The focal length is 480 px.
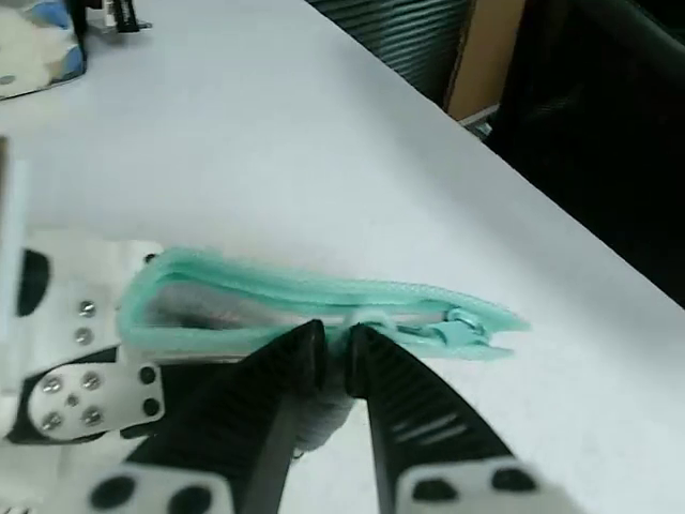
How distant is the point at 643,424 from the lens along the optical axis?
0.389 meters

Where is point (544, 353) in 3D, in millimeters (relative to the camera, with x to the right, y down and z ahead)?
(159, 81, 406)

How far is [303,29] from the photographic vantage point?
0.586m

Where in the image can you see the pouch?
(269, 295)

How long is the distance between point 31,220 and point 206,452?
1.206 ft

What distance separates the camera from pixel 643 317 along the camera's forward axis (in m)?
0.448

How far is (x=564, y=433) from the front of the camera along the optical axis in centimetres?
37.1

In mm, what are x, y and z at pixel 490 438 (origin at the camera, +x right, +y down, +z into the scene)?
(26, 34, 91)

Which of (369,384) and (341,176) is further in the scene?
(341,176)

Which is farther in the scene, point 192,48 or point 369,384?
point 192,48

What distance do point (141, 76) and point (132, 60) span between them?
0.027 m

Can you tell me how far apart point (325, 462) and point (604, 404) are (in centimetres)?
23.2

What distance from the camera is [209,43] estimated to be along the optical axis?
0.535 metres

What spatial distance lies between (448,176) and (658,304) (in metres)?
0.234

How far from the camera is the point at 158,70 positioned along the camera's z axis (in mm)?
495

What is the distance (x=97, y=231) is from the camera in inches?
14.92

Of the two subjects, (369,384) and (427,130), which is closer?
(369,384)

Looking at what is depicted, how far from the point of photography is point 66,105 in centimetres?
44.3
